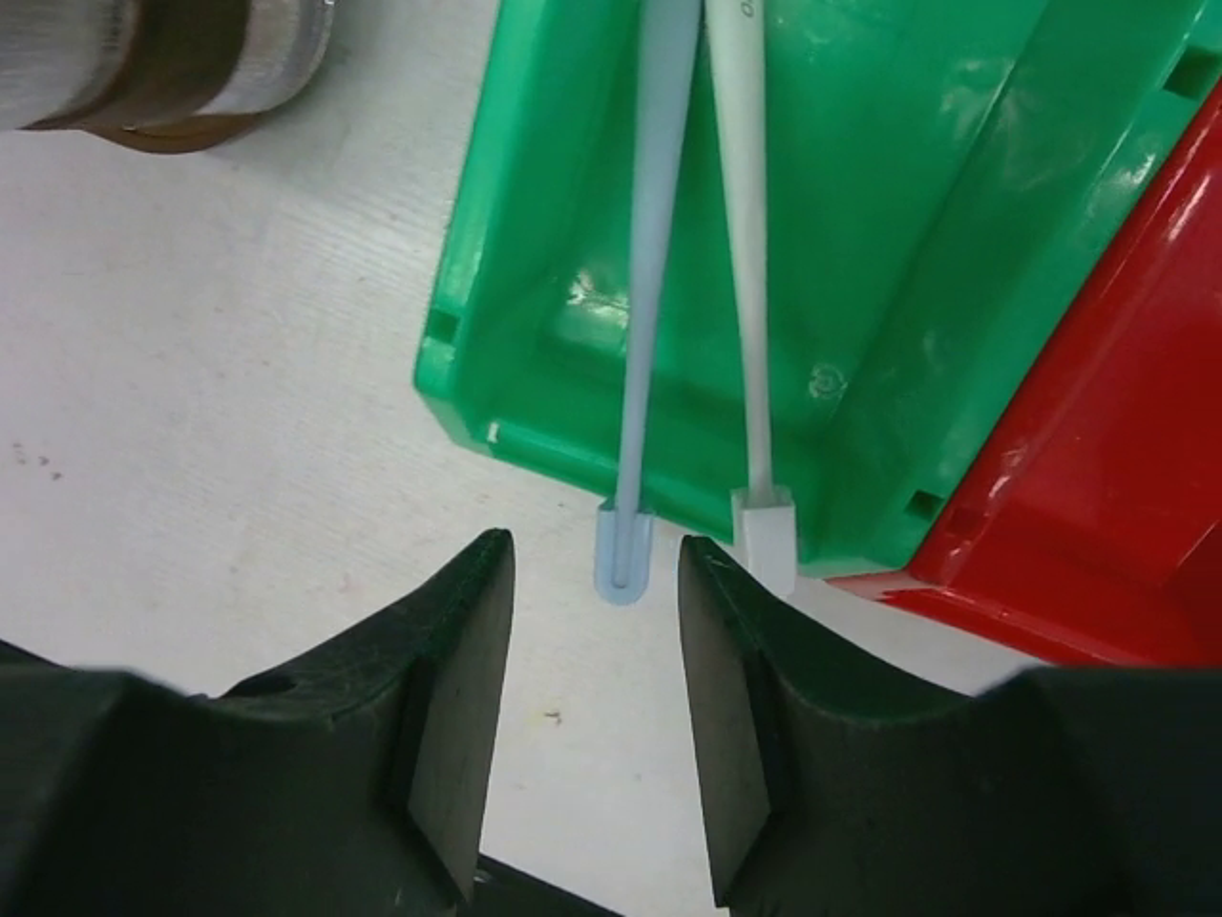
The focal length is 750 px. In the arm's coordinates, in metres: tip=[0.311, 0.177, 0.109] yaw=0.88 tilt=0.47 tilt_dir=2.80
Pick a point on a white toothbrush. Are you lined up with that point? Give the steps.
White toothbrush: pixel (766, 524)
Where the gripper would land: (636, 424)
Offset right in the image ≈ 0.037 m
Offset up in the image ≈ -0.015 m
Image right, in the arm's axes = (cos(yaw), sin(yaw)) = (cos(0.88), sin(0.88)) = (0.637, 0.771)
Image up, in the arm's axes = (-sin(yaw), cos(yaw)) = (-0.771, 0.637)
Move = offset right × image right + offset up × image up = 0.037 × (0.637, 0.771) + (-0.015) × (-0.771, 0.637) = (0.035, 0.019) m
Target = tip + move = (0.311, 0.177) + (0.035, 0.019) = (0.346, 0.196) m
Distance to move = √(0.035² + 0.019²) = 0.040 m
Lined up (within 0.02 m)? 0.040 ≥ 0.02, so no
